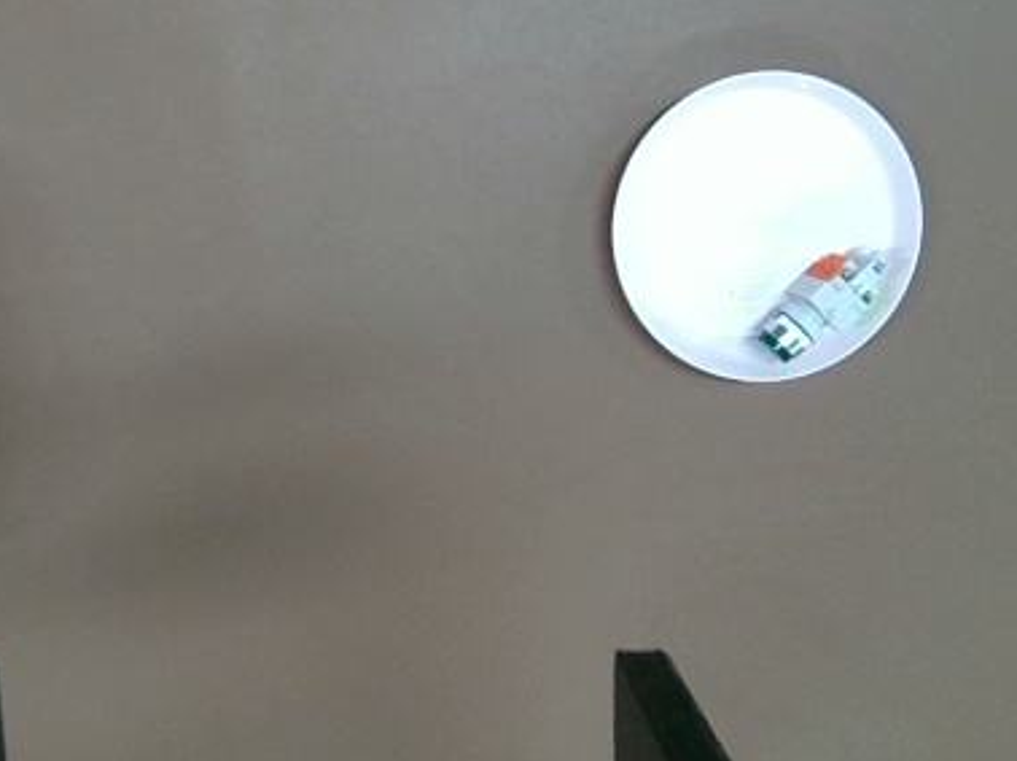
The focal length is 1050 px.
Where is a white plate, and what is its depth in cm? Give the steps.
Pixel: (768, 170)
Edge pixels: (655, 338), (878, 115)
Size in pixels = √((878 − 655)² + (338 − 115)²) = 315 px
Physical size ≈ 18.6 cm
Distance = focal length × physical size ÷ size in pixels = 1050 × 18.6 ÷ 315 = 62.0 cm
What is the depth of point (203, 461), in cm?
65.3
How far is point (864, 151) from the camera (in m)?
0.621
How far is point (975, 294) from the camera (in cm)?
63.6
